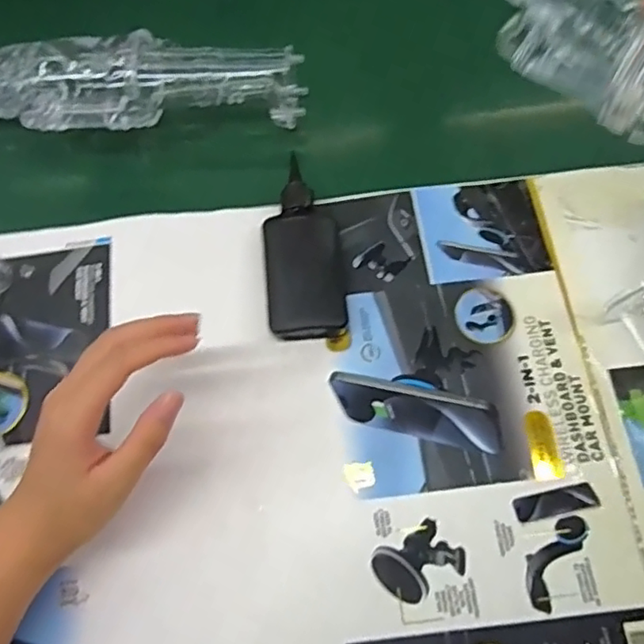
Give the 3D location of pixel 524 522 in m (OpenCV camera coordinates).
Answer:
(0.124, 0.123, 0.389)

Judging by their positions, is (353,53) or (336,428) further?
(353,53)

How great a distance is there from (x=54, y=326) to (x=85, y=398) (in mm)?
144

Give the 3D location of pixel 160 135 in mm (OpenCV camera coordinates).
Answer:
(-139, -161, 504)

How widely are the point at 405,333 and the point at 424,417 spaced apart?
60 millimetres

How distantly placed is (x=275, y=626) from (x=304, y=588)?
0.089ft

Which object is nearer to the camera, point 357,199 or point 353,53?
point 357,199

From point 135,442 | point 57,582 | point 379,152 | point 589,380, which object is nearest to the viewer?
point 135,442

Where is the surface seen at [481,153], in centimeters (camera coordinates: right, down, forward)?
(24.9, -26.7, 94.9)

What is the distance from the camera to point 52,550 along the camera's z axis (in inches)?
12.66

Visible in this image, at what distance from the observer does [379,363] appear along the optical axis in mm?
422

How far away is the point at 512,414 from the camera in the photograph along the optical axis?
0.411m

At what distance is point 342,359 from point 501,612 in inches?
7.01

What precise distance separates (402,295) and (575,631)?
0.747ft

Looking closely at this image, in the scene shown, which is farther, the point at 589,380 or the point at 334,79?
the point at 334,79

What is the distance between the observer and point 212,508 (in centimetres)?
39.7

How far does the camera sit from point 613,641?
368 millimetres

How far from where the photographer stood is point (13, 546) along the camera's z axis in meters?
0.315

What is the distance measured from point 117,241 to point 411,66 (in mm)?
638

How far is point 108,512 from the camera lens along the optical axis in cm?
32.1

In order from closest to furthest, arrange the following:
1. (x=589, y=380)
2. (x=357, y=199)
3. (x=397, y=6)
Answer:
(x=589, y=380), (x=357, y=199), (x=397, y=6)

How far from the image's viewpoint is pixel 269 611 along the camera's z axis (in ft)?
1.247

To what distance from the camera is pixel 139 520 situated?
0.390 meters
